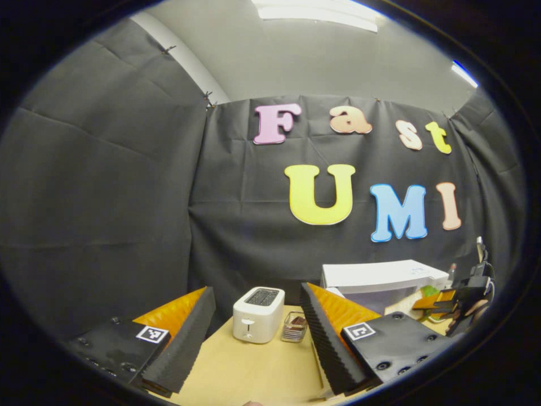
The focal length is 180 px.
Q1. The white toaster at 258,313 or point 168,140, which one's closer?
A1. white toaster at 258,313

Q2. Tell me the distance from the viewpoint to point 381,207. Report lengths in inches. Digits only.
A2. 31.0

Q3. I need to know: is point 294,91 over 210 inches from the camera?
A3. no

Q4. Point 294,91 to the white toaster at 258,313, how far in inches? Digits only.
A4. 115.6

